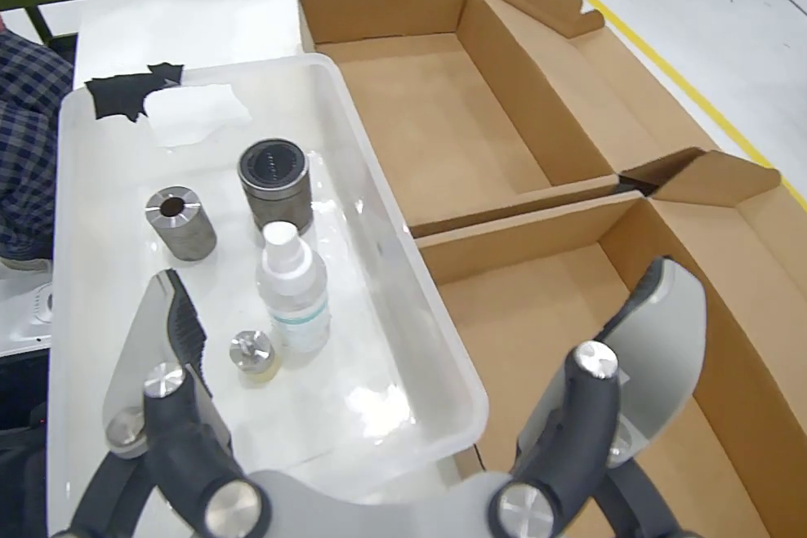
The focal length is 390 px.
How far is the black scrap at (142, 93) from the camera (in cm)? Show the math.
Physical span ≈ 6.2 cm
Edges: (94, 105), (180, 85)
Apparent span = √((180 - 94)² + (105 - 85)²) = 88 px
Depth = focal length × physical span / apparent span = 390 × 6.2 / 88 = 27.5 cm
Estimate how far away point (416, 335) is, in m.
0.25
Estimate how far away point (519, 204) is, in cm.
30.2
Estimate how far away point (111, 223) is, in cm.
32.6
